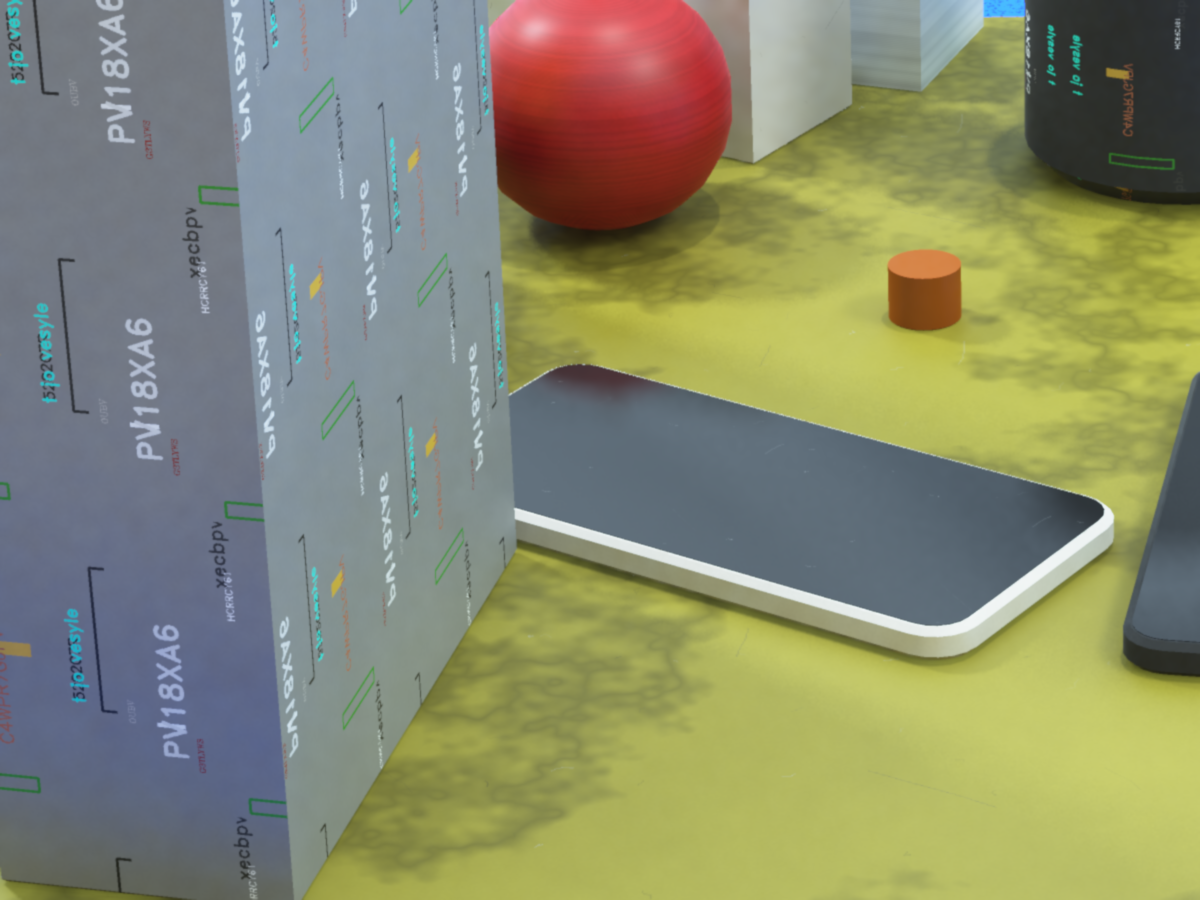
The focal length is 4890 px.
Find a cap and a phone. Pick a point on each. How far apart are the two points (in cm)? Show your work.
Cap: pixel (924, 290), depth ≈ 120.5 cm
Phone: pixel (788, 513), depth ≈ 110.3 cm
Gap across the image ≈ 6.5 cm
Depth gap = 120.5 - 110.3 = 10.2 cm
Distance = sqrt(gap across the image^2 + depth gap^2) = sqrt(6.5^2 + 10.2^2) = 12.1 cm
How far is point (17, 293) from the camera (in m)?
0.925
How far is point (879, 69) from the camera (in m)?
1.357
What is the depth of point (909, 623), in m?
1.053
